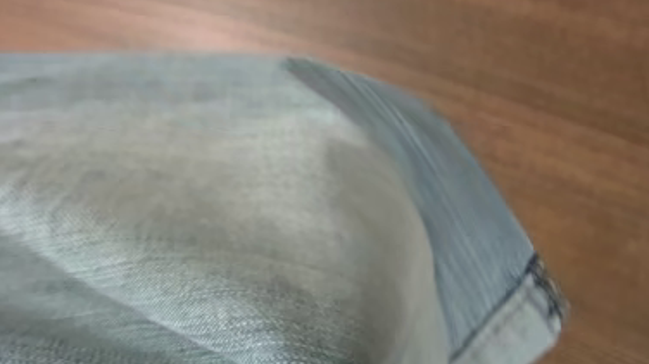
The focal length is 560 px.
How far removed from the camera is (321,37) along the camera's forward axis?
0.402 m

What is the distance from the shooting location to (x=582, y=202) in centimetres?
32.5

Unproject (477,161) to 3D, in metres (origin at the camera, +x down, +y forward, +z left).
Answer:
(-0.013, 0.348, -0.095)

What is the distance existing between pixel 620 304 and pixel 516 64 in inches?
6.14

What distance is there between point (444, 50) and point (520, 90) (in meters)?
0.056

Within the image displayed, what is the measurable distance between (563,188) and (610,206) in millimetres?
27

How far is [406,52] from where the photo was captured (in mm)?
378

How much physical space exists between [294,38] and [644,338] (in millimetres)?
296

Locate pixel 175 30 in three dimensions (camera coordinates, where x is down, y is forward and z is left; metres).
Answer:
(-0.119, 0.447, 0.117)

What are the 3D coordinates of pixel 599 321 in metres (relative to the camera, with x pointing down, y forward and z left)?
(0.080, 0.311, -0.157)

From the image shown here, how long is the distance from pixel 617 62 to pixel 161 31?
329mm

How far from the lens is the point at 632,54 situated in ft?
1.080

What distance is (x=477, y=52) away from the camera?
36.1cm

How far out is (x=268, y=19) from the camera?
1.377ft

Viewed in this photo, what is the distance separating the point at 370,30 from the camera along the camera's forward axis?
0.390m

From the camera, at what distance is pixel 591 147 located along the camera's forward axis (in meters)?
0.328

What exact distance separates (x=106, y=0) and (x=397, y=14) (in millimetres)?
252

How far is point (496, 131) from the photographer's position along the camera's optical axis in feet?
1.145
